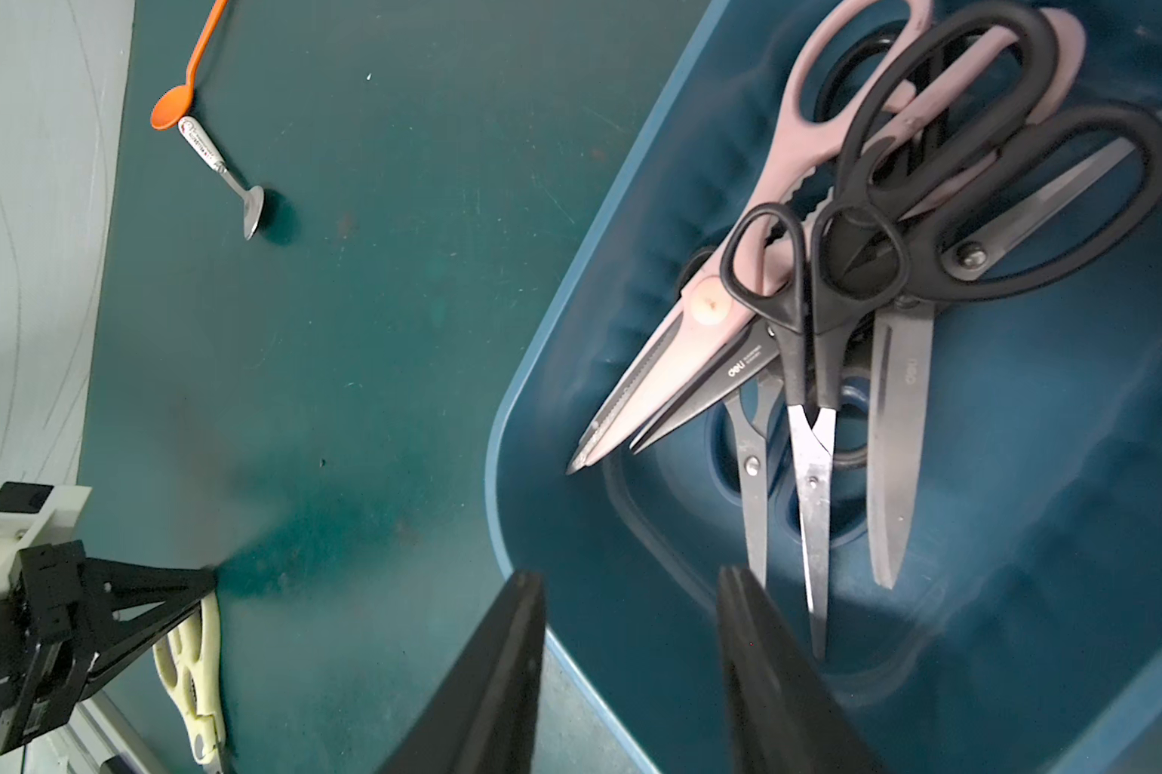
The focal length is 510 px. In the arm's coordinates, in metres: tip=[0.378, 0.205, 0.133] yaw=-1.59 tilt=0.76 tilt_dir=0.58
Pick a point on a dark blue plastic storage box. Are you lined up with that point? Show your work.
Dark blue plastic storage box: at (1122, 517)
Spot straight below the gripper: (744, 510)
Error right in the image ≈ 0.100 m
Error up in the image ≈ 0.008 m
Image right, in the arm's axes = (cos(yaw), sin(yaw)) = (cos(-1.59), sin(-1.59)) = (-0.019, -1.000)
Image up, in the arm's axes = (-sin(yaw), cos(yaw)) = (1.000, -0.019)
Move = error right × image right + error up × image up = 0.100 × (-0.019, -1.000) + 0.008 × (1.000, -0.019) = (0.006, -0.100) m
Target = tip + move = (0.378, 0.205) + (0.006, -0.100) = (0.384, 0.105) m
Length of the move = √(0.006² + (-0.100)²) = 0.100 m
Lined up (within 0.02 m)? 0.100 ≥ 0.02, so no
